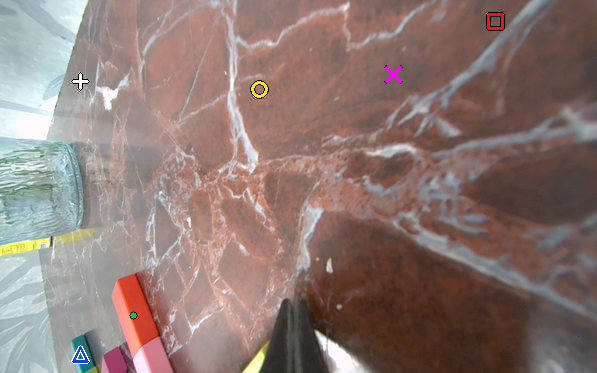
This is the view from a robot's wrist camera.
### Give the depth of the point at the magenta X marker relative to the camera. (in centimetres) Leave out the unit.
7.0

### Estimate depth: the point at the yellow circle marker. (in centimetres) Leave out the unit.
10.1

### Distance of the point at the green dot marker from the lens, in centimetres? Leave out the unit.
18.1

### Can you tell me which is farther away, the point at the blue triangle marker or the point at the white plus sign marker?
point at the blue triangle marker

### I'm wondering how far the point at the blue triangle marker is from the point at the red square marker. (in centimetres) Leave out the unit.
54.4

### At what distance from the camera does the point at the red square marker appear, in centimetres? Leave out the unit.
5.6

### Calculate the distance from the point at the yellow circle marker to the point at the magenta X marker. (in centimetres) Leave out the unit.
5.9

